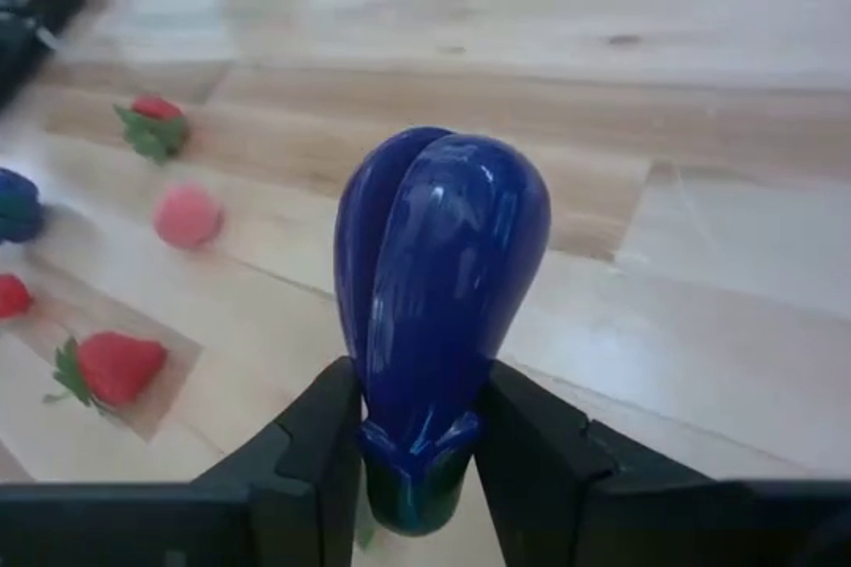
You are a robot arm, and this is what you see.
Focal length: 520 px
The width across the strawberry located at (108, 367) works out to 4 centimetres.
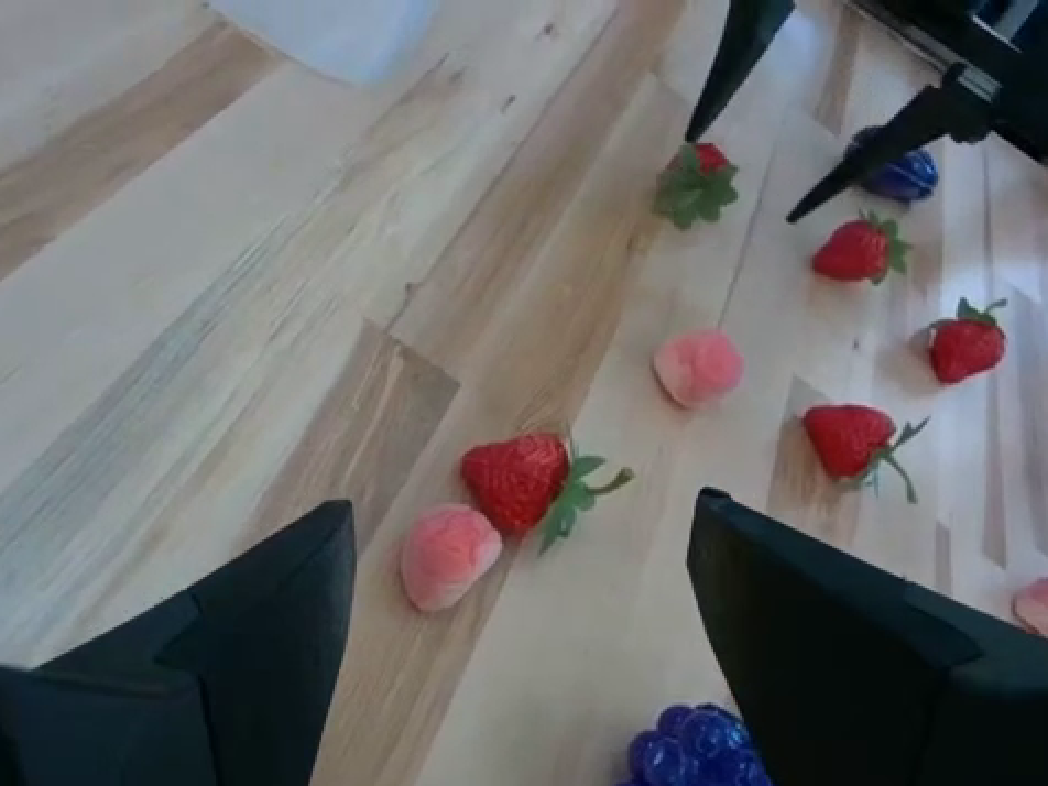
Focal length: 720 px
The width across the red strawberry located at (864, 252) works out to 3 centimetres.
